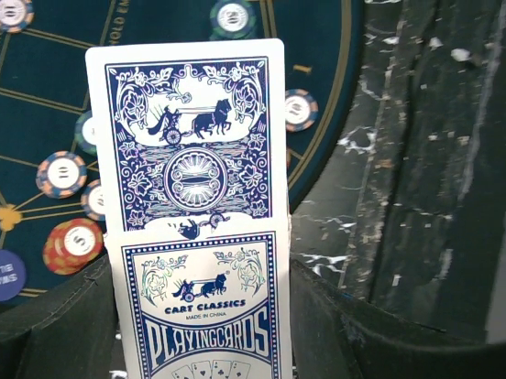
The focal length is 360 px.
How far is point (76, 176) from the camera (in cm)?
32.4
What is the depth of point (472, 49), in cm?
36.6
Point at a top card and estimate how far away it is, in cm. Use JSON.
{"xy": [192, 146], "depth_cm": 11.9}
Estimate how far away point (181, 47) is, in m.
0.113
